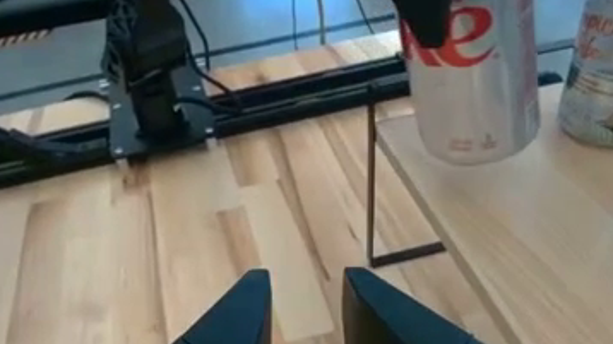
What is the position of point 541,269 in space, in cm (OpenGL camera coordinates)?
(12.0, -5.0, -29.4)

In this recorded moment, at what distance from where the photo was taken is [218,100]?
2.339 ft

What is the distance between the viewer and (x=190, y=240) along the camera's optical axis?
0.539 meters

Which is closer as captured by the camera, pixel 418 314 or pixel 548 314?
pixel 418 314

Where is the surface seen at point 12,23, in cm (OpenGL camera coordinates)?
(-52.4, 26.6, -95.9)

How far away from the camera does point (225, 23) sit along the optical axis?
3128 mm

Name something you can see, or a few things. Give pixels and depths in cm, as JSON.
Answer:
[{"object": "shelf", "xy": [572, 284], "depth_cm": 28.4}]

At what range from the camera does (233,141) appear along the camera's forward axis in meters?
0.669

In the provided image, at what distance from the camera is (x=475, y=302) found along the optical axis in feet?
1.514

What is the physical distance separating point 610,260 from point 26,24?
3.250 feet

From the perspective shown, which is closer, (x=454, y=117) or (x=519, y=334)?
(x=519, y=334)

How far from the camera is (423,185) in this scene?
0.353 meters

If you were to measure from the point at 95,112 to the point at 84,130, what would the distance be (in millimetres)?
77

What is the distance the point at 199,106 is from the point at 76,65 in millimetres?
2466

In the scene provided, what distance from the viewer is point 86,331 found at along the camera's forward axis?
45.8 cm

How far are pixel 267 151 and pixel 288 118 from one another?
2.53 inches

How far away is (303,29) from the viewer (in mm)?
2950

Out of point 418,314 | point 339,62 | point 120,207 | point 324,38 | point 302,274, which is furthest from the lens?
point 324,38
